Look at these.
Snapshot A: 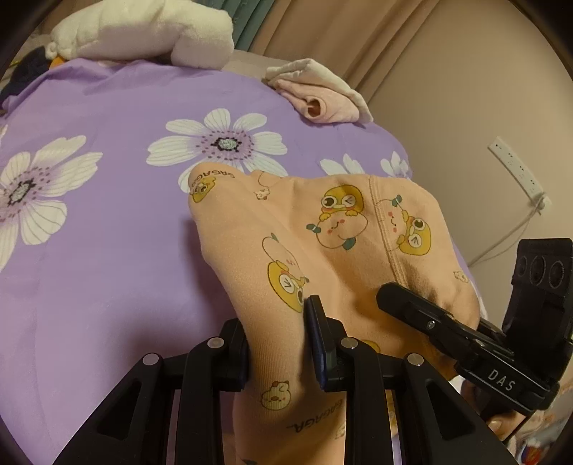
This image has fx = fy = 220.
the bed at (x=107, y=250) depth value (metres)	0.150
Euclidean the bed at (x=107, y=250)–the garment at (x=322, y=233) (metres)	0.185
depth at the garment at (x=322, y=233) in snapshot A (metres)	0.152
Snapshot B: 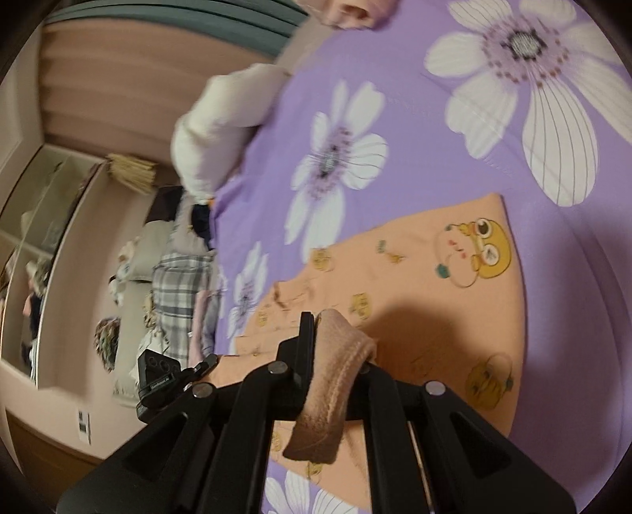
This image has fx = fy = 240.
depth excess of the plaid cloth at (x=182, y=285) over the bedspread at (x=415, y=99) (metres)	0.774
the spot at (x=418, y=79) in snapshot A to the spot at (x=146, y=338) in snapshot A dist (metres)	1.596
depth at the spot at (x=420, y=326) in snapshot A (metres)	0.101
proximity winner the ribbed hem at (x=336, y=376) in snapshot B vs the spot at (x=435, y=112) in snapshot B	ribbed hem at (x=336, y=376) in snapshot B
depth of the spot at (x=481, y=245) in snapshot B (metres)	0.116
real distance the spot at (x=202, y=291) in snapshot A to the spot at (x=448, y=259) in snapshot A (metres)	0.195
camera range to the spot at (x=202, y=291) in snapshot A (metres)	0.175
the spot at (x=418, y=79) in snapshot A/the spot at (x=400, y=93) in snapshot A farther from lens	spot at (x=400, y=93) in snapshot A
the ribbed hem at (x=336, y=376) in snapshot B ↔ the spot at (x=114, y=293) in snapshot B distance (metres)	1.728
